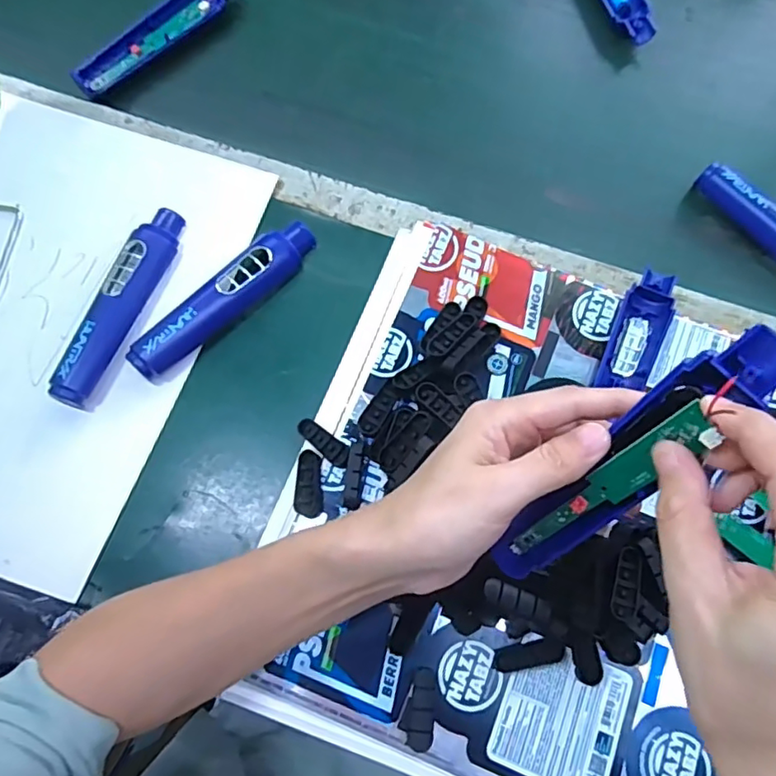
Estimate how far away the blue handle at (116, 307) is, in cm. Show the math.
Opposite edges: (173, 211), (59, 400)
Actual span ≈ 17.2 cm
Apparent span = √((173 - 59)² + (400 - 211)²) = 221 px
Focal length ≈ 580 px
Distance from the camera = focal length · actual span / apparent span = 580 · 17.2 / 221 = 45.1 cm
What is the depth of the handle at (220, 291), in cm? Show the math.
Opposite edges: (138, 371), (308, 230)
Actual span ≈ 17.4 cm
Apparent span = √((308 - 138)² + (371 - 230)²) = 221 px
Distance from the camera = focal length · actual span / apparent span = 580 · 17.4 / 221 = 45.7 cm
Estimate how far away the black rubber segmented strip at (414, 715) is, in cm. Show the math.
Opposite edges: (423, 667), (414, 752)
Actual span ≈ 5.6 cm
Apparent span = √((423 - 414)² + (752 - 667)²) = 85 px
Distance from the camera = focal length · actual span / apparent span = 580 · 5.6 / 85 = 38.2 cm
